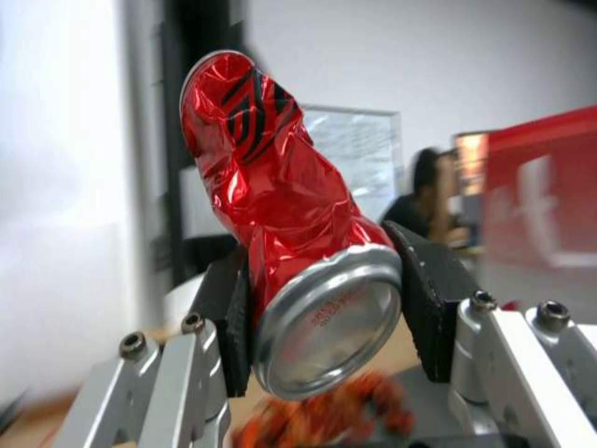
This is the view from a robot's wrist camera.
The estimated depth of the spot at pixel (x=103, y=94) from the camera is 0.52 m.
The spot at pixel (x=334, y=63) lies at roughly 2.79 m from the camera.
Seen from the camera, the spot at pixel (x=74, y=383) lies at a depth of 0.48 m.
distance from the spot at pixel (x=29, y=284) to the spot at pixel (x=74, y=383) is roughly 0.14 m
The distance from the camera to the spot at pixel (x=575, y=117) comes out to 0.35 m.
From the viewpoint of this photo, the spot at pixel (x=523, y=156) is 0.41 m away.
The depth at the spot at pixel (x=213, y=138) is 0.12 m.
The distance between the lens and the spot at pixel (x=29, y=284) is 0.45 m.
